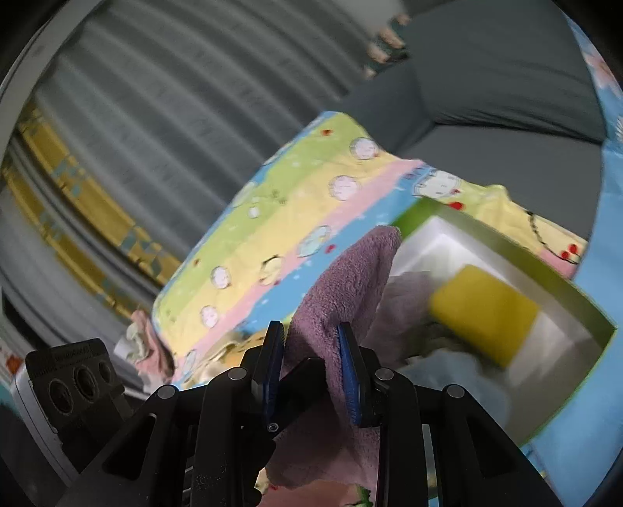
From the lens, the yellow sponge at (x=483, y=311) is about 0.164 m away.
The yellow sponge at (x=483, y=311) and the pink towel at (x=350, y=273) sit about 0.133 m from each other.
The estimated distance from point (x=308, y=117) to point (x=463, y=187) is 0.881 m.
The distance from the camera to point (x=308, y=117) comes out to 0.963 m.
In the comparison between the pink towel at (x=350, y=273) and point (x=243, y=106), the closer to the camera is the pink towel at (x=350, y=273).
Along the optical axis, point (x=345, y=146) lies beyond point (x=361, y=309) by 0.458 m.
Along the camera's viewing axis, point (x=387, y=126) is 0.584 m out.
